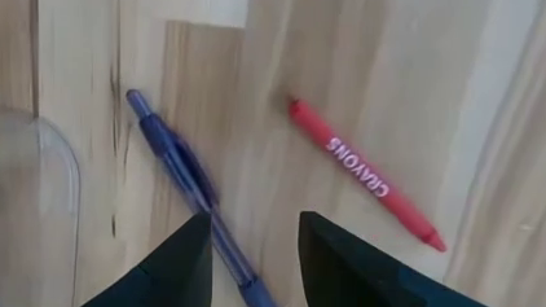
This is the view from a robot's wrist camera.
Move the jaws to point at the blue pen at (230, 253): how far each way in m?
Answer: 0.005 metres left, then 0.053 metres down
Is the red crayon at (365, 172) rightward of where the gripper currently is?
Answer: Yep
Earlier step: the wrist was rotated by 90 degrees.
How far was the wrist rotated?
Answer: The wrist was rotated by 90 degrees.
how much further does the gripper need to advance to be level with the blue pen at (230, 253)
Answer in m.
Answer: 0.070 metres
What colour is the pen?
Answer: Dark blue
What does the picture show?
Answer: A pen and a crayon lie on a wooden surface, with dark gripper fingers at the bottom and a clear object at the left edge.
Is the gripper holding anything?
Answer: The gripper doesn't appear to be holding anything.
